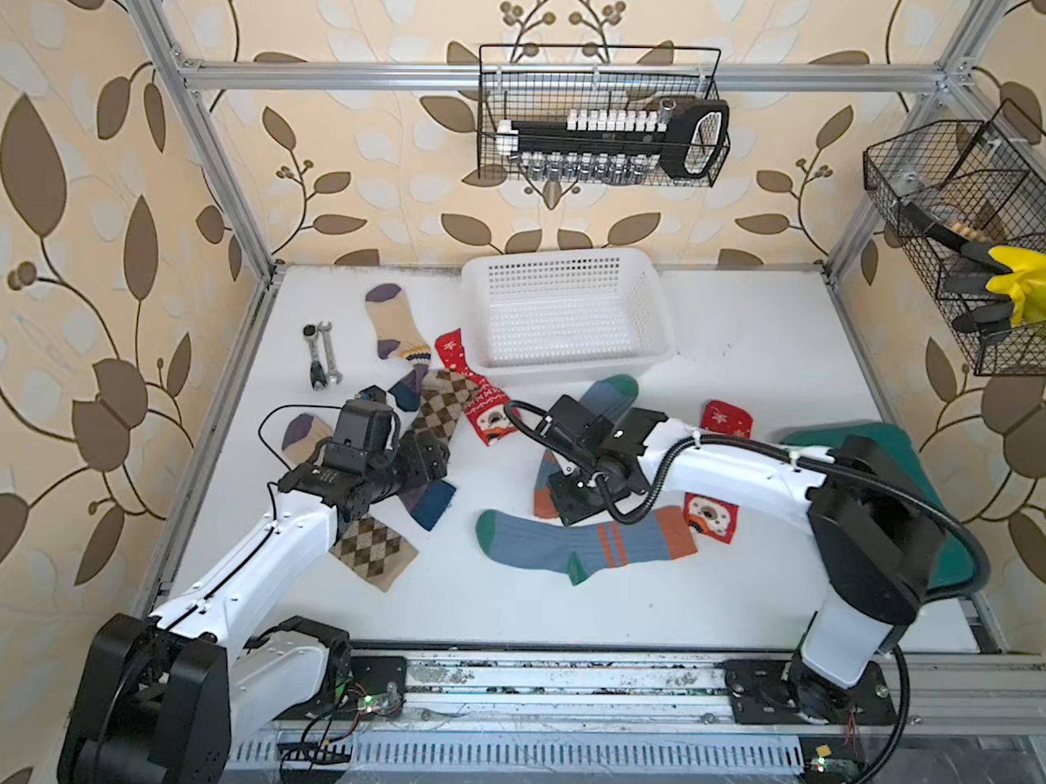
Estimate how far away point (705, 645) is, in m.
0.786
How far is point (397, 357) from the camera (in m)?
1.071
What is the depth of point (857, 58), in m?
0.932
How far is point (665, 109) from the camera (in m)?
0.815
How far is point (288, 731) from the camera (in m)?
0.722
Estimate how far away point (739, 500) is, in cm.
54.8
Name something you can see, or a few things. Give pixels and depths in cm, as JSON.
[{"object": "black tool in basket", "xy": [992, 320], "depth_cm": 65.2}, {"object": "green handled ratchet wrench", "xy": [319, 377], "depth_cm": 104.9}, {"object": "silver wrench", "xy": [324, 328], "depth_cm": 113.0}, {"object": "yellow rubber glove", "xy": [1043, 287], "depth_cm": 69.8}, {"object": "black socket set holder", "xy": [689, 137], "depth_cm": 85.3}, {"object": "white plastic basket", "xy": [528, 318], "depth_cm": 115.2}]
